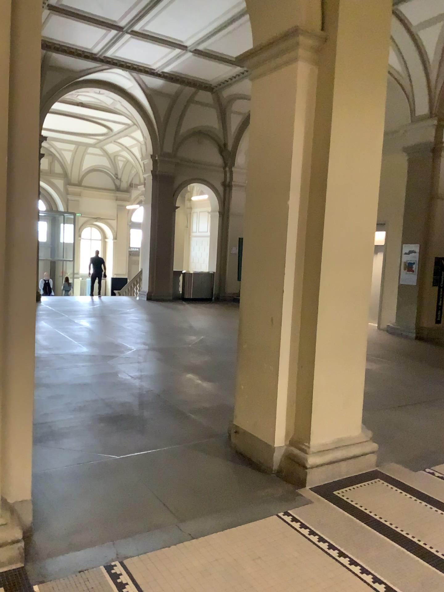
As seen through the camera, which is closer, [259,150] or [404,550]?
[404,550]

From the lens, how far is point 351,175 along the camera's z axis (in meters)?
3.64

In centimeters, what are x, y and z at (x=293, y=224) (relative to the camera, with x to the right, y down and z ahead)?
(54, -49, 369)

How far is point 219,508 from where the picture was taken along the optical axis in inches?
123

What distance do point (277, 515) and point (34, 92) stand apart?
2.81 metres

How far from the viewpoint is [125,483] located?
11.3 feet

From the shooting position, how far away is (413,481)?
12.0ft

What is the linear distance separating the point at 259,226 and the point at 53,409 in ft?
8.98

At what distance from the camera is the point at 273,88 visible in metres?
3.74

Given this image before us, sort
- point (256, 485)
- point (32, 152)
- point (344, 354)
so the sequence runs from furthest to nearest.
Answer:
point (344, 354) > point (256, 485) > point (32, 152)

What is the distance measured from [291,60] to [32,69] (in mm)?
1920

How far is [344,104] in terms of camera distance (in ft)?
11.6

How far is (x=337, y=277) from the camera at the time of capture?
362 centimetres

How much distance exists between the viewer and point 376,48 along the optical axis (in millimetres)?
3621

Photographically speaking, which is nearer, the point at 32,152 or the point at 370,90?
the point at 32,152

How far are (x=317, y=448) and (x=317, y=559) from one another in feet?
3.48

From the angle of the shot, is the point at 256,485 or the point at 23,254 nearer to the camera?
the point at 23,254

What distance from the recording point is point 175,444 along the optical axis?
4.19 meters

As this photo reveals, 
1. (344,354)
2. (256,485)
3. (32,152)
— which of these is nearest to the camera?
(32,152)

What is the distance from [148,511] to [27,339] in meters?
1.32

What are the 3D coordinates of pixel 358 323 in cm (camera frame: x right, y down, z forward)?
(104, 26, 373)

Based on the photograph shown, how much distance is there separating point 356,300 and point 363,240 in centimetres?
46

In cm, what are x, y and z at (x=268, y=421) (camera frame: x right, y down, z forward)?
(37, 102, 381)
